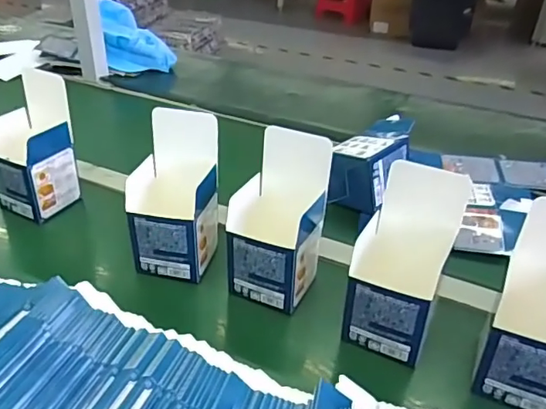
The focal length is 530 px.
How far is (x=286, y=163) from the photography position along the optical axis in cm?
59.4

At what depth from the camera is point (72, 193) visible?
745 millimetres

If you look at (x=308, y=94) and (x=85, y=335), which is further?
(x=308, y=94)

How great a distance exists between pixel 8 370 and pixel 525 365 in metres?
0.426

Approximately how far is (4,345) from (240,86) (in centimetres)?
82.9

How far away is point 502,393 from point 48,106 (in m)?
0.636

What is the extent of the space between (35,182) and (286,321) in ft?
1.225

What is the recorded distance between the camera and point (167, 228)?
595mm

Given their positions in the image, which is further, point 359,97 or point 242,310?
point 359,97

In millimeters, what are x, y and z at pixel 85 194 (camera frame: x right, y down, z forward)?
(-293, -15, 813)

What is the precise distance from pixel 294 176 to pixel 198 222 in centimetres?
12.1

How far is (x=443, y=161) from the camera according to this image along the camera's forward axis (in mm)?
857

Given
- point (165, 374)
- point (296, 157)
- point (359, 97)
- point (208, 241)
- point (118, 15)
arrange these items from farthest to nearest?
point (118, 15) > point (359, 97) > point (208, 241) > point (296, 157) > point (165, 374)

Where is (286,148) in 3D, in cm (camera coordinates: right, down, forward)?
(1.4, -6.3, 58.9)

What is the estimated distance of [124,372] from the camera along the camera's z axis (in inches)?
14.57

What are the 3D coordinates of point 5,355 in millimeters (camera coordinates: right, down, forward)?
(-194, 110, 376)

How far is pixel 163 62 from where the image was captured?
116.5cm

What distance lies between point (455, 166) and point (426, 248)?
38.0cm

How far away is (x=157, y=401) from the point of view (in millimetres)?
357

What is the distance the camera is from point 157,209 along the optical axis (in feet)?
2.187

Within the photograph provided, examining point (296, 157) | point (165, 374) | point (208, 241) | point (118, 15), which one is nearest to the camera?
point (165, 374)

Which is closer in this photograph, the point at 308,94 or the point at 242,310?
the point at 242,310

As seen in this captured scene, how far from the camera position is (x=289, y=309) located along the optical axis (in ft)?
1.946
